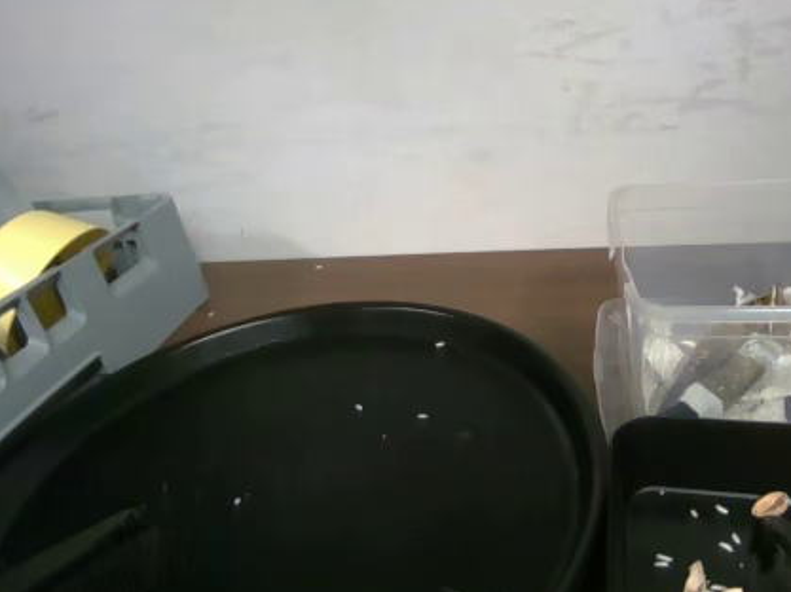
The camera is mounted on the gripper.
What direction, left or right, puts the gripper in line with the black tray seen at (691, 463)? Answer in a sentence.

Aligning the TCP with the black tray seen at (691, 463) requires a shift to the right.

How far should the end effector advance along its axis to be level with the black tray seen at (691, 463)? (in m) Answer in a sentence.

The forward distance from the fingertips along the gripper's pointing direction to the black tray seen at (691, 463) is 0.185 metres.

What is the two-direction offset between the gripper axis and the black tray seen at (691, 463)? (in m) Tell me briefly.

Move 0.124 metres to the right and 0.127 metres down.

